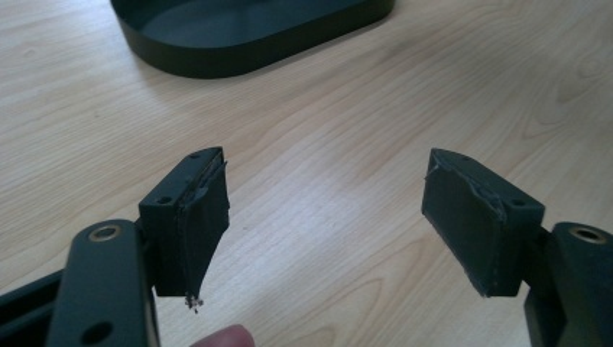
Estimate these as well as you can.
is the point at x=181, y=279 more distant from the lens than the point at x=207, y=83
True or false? false
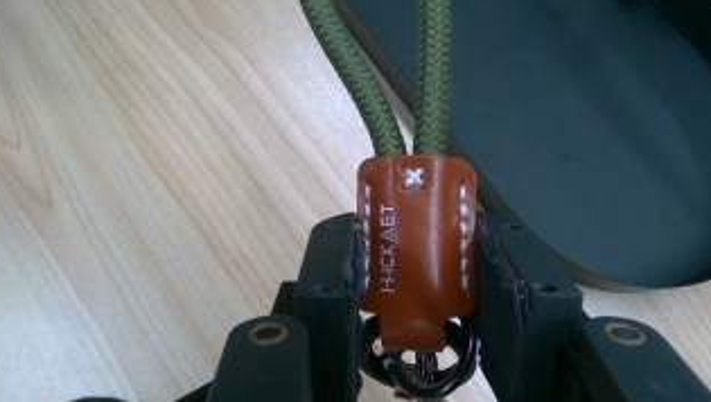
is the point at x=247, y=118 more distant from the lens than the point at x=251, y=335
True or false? true
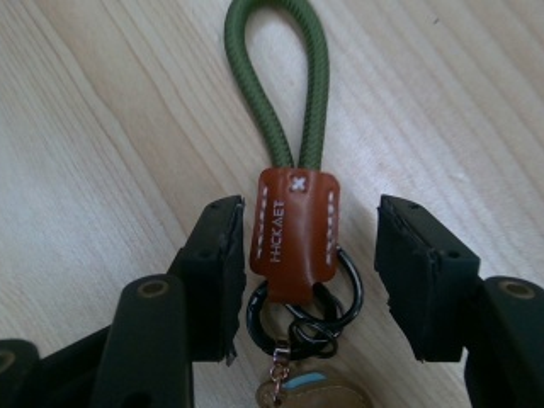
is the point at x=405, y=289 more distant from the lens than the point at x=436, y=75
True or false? false
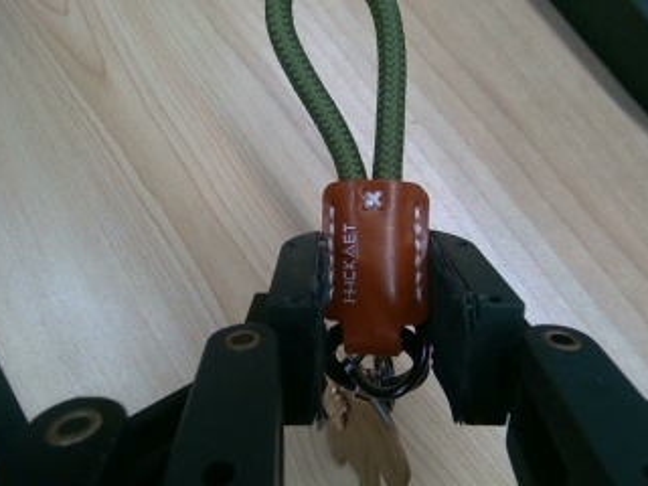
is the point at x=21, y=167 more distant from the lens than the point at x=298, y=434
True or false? true
